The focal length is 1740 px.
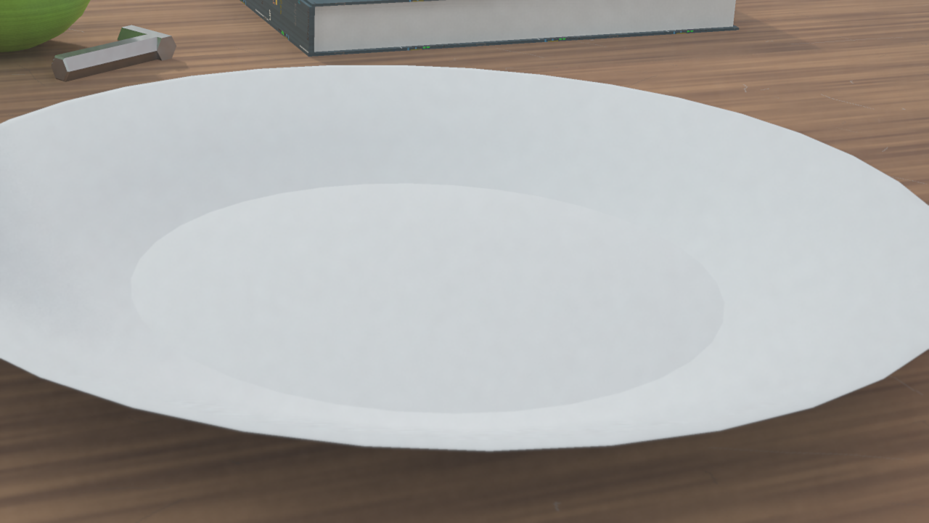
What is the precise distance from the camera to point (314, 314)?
378 mm

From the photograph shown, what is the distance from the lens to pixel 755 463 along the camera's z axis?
0.333 m

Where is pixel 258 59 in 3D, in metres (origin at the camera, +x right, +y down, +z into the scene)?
(-0.069, -0.068, 0.584)

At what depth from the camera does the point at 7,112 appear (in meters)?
0.516

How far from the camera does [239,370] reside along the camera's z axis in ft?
1.150

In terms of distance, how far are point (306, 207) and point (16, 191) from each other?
7.3cm

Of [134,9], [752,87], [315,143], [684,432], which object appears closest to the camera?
[684,432]

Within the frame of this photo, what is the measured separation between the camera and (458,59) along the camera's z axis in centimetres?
59.5

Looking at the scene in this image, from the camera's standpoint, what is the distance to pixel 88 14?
629 mm

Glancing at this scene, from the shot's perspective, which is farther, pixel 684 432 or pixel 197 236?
pixel 197 236

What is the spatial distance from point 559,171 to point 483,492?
163mm

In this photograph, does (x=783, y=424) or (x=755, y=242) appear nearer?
(x=783, y=424)

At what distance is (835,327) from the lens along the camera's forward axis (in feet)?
1.186

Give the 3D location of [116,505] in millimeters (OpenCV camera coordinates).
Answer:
(-61, 43, 307)

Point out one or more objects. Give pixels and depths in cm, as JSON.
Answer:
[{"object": "plate", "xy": [448, 258], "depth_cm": 41.3}]

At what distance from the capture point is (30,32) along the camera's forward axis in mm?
558

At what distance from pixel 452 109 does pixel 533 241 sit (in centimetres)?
7.4

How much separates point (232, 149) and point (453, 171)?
0.059 meters
